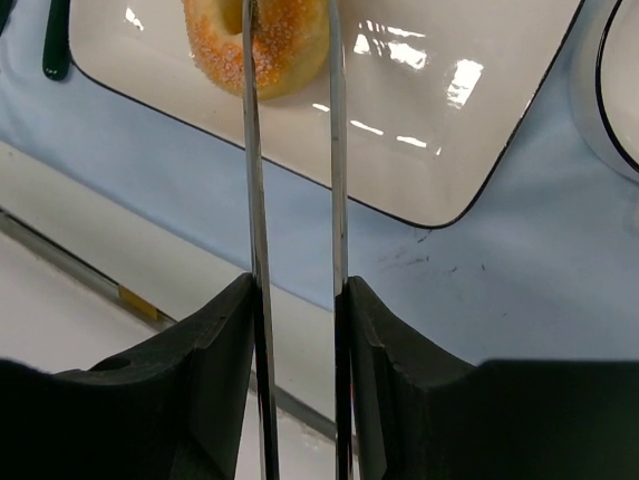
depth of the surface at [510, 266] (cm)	23.4
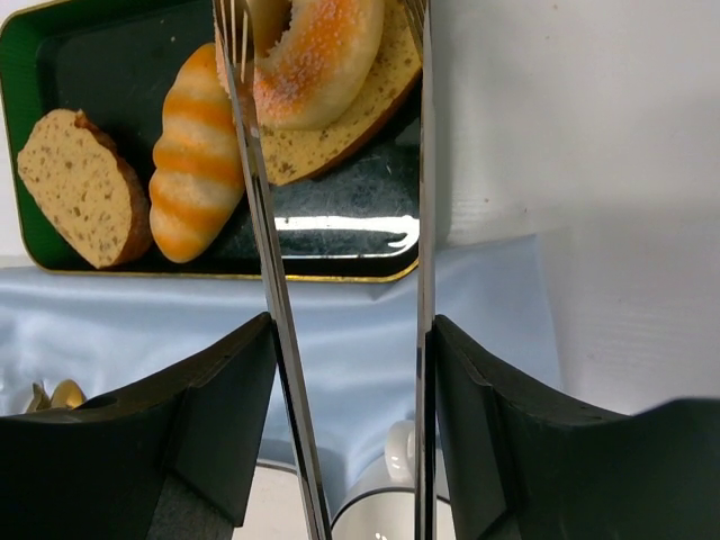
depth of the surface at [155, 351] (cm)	31.6
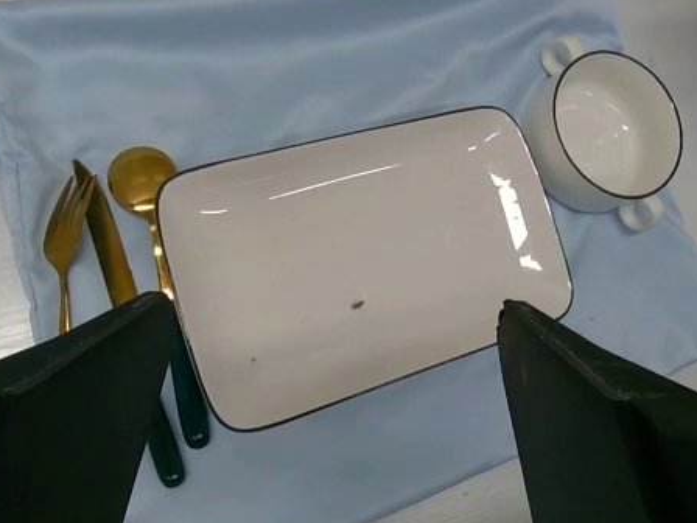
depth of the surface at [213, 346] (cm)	35.2
